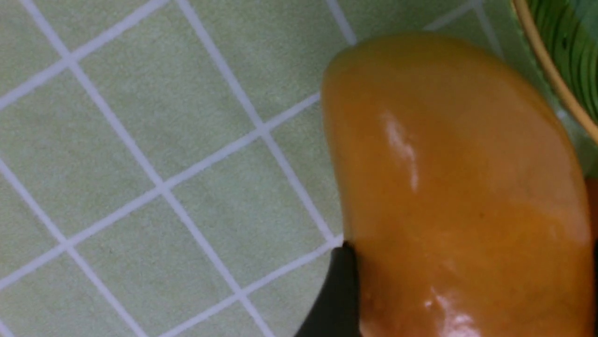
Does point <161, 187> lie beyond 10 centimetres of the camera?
Yep
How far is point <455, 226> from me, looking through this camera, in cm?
9.4
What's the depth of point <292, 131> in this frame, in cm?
14.8
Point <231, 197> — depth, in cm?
15.2
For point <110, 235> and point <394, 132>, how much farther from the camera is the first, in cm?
5.6
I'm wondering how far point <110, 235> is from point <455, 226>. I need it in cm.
11.9
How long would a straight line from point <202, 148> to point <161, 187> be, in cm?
2.0
